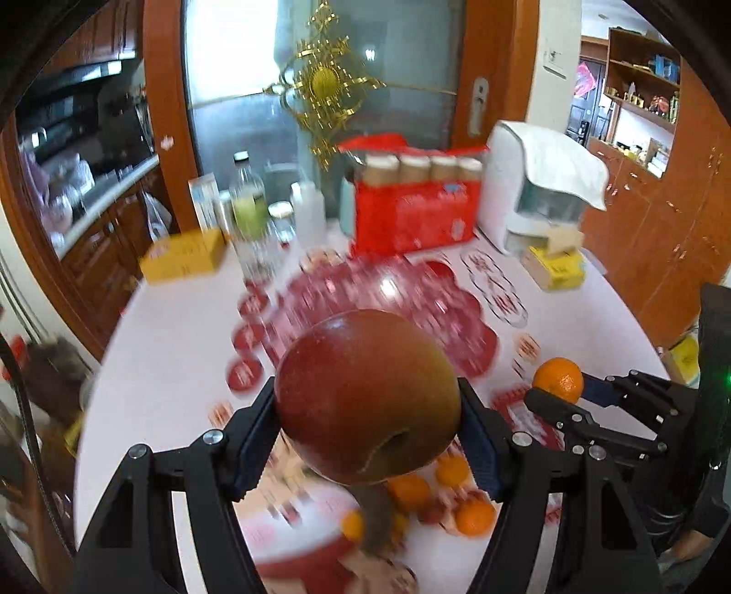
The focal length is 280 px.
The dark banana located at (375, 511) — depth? 0.211 m
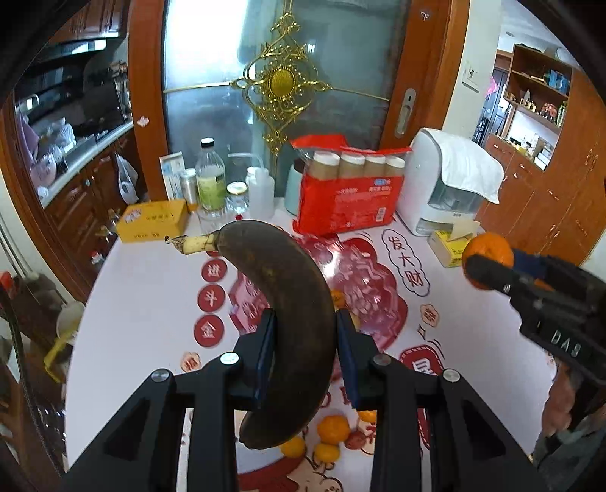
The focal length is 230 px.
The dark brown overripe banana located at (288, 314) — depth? 0.111 m
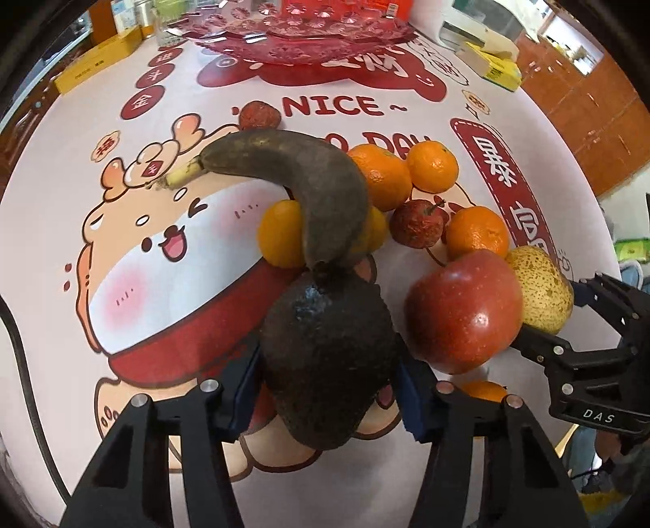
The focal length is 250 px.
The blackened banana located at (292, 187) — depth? 0.121 m
